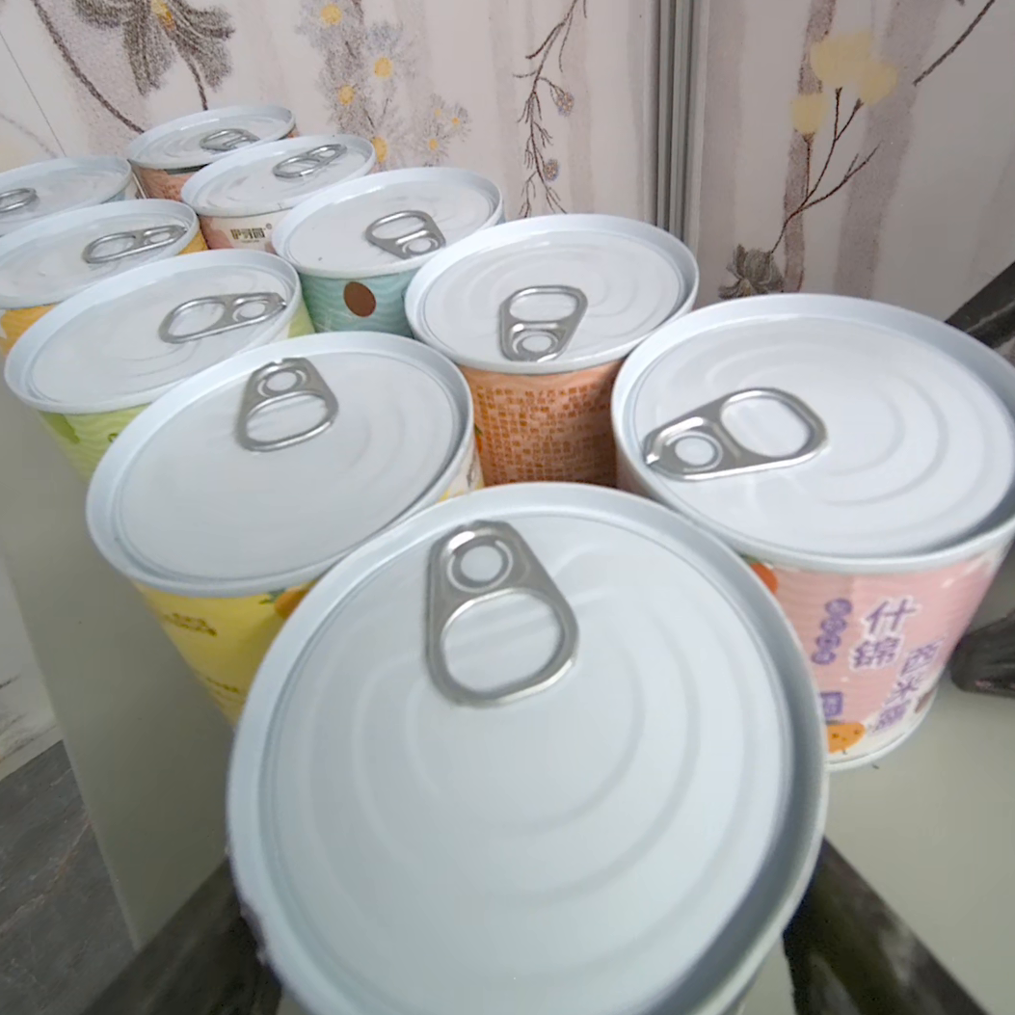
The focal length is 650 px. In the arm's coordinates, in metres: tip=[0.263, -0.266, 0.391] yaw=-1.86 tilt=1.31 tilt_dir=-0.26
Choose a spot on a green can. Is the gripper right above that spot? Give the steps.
Green can: at (521, 787)
Spot straight below the gripper: (530, 851)
Offset right in the image ≈ 0.002 m
Offset up in the image ≈ -0.002 m
Image right, in the arm's axes = (cos(yaw), sin(yaw)) = (cos(-1.86), sin(-1.86)) = (-0.285, -0.958)
Image up, in the arm's axes = (-sin(yaw), cos(yaw)) = (0.958, -0.285)
Move = offset right × image right + offset up × image up = 0.002 × (-0.285, -0.958) + (-0.002) × (0.958, -0.285) = (-0.002, -0.001) m
New position = tip + move = (0.263, -0.266) + (-0.002, -0.001) = (0.261, -0.267) m
Length of the move = √((-0.002)² + (-0.001)²) = 0.002 m
Lined up (within 0.02 m)? 0.002 < 0.02, so yes
